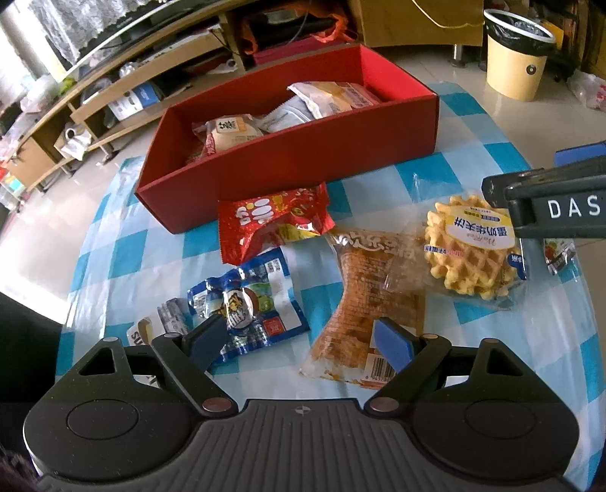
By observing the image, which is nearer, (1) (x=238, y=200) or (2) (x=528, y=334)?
(2) (x=528, y=334)

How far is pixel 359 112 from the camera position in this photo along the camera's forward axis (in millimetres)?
203

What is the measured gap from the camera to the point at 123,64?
0.68 meters

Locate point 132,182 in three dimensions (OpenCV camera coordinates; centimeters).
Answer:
(-25.1, -11.0, 35.7)

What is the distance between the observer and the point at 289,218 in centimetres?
20.9

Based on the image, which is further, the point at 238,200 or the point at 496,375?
the point at 238,200

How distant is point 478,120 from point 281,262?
0.29 meters

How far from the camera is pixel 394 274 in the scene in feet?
0.61

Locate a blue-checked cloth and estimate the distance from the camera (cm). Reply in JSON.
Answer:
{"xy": [447, 178], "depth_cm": 23.8}

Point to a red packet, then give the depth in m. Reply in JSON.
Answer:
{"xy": [265, 223], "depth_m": 0.206}

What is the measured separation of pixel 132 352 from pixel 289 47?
37.13 inches

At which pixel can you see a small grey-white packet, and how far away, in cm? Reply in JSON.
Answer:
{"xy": [163, 326], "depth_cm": 20.7}

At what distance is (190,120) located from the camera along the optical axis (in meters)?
0.34

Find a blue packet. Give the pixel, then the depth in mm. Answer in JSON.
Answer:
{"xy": [250, 303], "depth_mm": 203}

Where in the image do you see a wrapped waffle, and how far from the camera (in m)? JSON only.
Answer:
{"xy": [474, 254], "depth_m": 0.170}

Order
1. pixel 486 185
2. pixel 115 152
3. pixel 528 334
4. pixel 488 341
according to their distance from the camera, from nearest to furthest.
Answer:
pixel 488 341, pixel 486 185, pixel 528 334, pixel 115 152

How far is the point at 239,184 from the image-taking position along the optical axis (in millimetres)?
242

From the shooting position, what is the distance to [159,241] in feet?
0.91

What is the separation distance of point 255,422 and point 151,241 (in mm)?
281

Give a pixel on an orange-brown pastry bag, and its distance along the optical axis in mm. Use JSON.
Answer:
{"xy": [371, 295], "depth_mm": 177}

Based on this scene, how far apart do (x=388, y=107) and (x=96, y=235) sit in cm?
38.7

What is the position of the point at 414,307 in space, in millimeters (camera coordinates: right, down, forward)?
(76, 34, 180)

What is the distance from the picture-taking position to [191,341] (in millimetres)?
101
